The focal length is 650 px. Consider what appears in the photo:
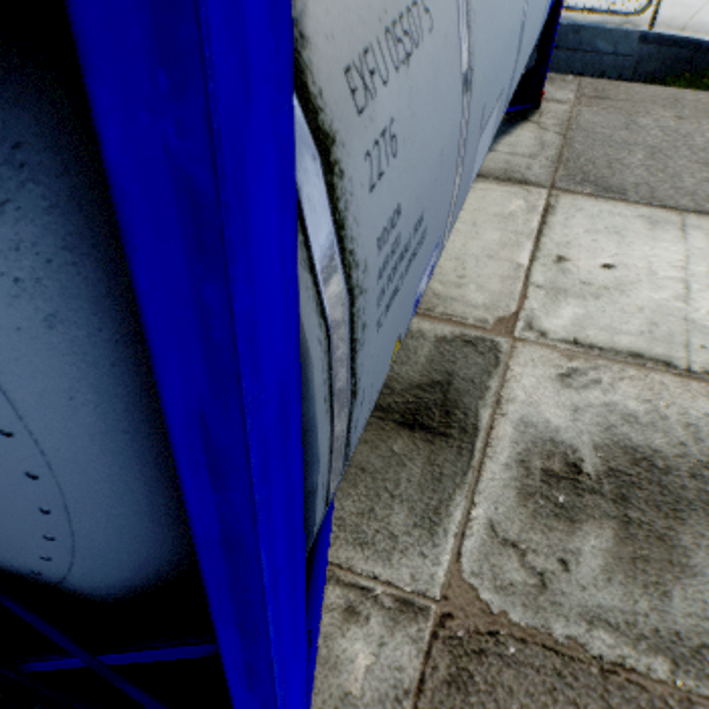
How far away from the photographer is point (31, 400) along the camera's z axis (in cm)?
123

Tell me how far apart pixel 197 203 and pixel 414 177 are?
1.23 m

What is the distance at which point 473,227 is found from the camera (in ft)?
17.0

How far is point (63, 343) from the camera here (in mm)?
1138

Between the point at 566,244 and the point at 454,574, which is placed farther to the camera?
the point at 566,244

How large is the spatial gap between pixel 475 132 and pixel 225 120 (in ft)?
7.37

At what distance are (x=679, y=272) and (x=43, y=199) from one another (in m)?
4.74

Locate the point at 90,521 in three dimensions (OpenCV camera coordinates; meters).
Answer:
(-0.64, 0.40, 1.50)

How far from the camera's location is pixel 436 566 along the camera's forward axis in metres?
2.95

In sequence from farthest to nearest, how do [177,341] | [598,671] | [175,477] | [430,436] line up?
[430,436] > [598,671] > [175,477] > [177,341]

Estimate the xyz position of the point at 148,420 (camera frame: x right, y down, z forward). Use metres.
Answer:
(-0.41, 0.13, 1.25)

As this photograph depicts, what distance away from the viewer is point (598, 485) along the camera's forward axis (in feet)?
11.0

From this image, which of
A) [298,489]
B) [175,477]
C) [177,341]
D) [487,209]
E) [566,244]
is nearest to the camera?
[177,341]

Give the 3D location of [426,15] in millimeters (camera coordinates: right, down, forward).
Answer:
(188, -923, 1808)

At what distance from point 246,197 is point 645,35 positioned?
33.5ft

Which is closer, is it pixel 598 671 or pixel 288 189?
pixel 288 189

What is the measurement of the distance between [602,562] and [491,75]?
2191 mm

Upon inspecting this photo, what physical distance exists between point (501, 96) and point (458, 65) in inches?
49.4

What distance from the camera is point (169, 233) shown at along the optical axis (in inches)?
27.6

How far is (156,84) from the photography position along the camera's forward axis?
0.59 meters

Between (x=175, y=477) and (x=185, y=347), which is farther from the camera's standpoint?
(x=175, y=477)

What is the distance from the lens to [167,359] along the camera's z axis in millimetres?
841

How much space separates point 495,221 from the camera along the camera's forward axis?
5.25m
